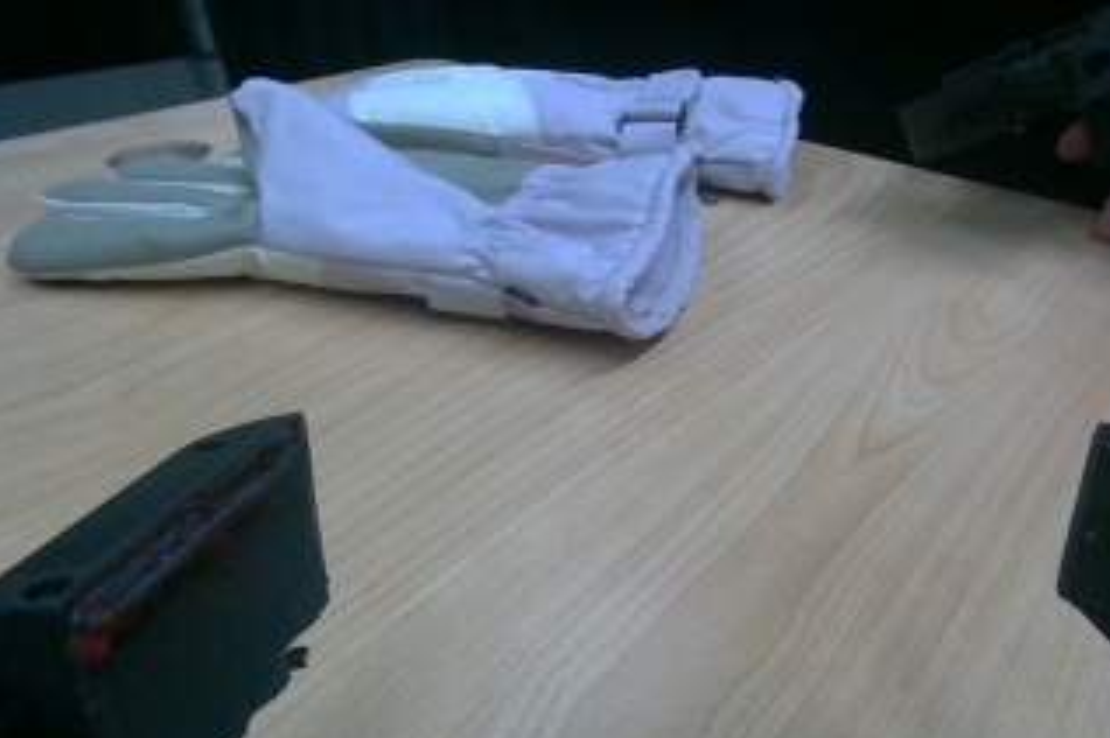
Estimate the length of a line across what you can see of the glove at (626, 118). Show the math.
True size ≈ 21.8 cm
Endpoints: (354, 81), (791, 141)
Size in the image = √((791 - 354)² + (141 - 81)²) = 441 px
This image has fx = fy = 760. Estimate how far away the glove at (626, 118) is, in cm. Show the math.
Distance from the camera = focal length · true size / size in the image = 760 · 21.8 / 441 = 37.6 cm
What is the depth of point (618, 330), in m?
0.237
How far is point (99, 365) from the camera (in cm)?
23.3
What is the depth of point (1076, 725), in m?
0.143
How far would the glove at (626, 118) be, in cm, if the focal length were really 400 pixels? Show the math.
Distance from the camera = focal length · true size / size in the image = 400 · 21.8 / 441 = 19.8 cm
